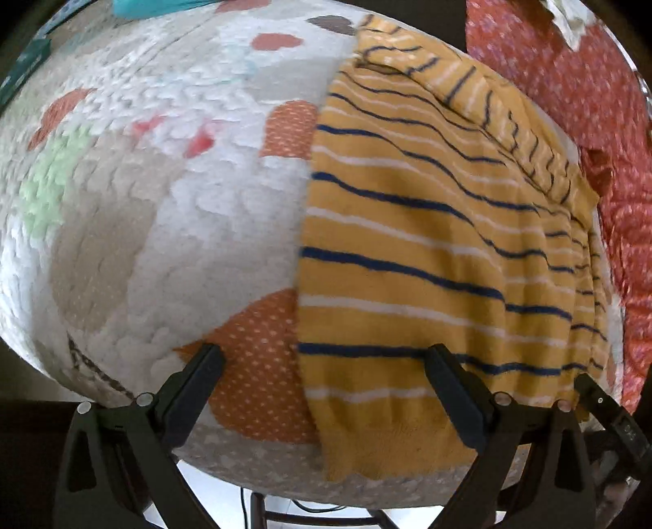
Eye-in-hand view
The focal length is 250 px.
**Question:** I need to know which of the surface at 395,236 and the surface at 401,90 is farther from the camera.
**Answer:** The surface at 401,90.

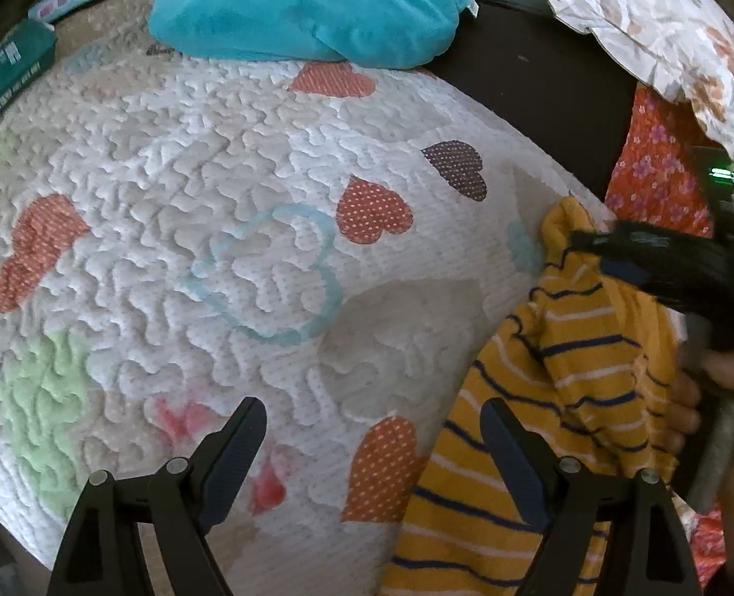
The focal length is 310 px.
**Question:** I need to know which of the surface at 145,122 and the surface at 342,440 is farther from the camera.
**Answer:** The surface at 145,122.

